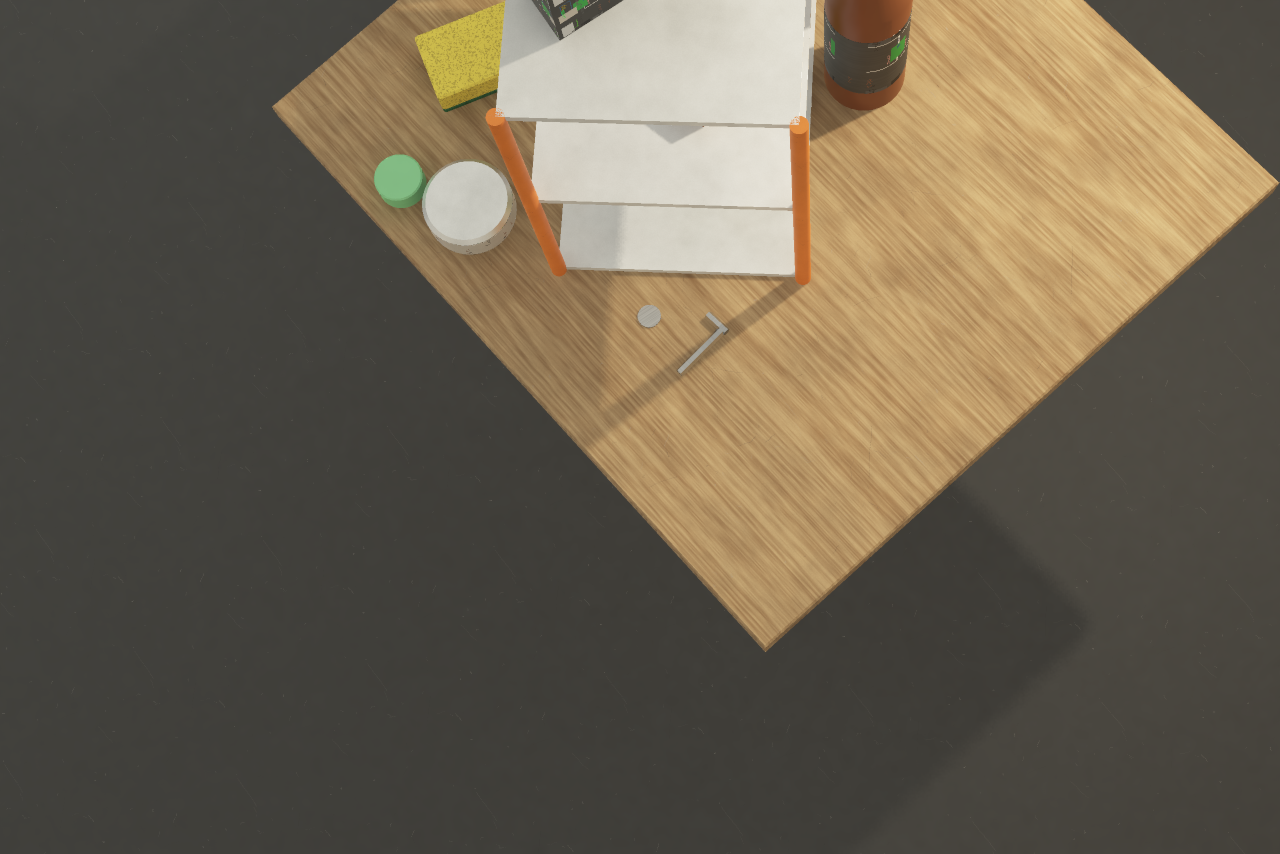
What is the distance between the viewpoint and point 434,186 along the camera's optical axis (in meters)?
1.802

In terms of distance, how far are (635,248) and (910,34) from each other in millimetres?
332

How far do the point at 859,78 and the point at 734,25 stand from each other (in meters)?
0.323

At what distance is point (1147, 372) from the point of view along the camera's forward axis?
248.7cm

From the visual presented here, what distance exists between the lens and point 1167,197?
1.773m

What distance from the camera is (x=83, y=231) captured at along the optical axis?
8.740 ft

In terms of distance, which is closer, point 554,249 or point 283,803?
point 554,249

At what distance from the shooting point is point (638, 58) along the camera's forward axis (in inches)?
57.17

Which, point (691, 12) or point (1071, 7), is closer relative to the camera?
point (691, 12)

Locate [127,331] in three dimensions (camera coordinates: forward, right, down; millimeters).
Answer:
(2624, -693, -129)

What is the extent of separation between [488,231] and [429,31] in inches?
8.30

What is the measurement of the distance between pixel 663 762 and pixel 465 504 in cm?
42.1

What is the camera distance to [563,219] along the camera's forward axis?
1813mm

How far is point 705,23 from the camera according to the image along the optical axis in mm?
1454

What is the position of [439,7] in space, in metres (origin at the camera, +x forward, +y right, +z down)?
(1.882, -0.194, -0.407)

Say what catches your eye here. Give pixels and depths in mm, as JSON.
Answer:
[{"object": "sponge", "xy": [464, 57], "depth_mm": 1830}, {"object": "coin", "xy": [649, 316], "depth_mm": 1789}]

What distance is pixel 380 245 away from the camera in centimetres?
262.0
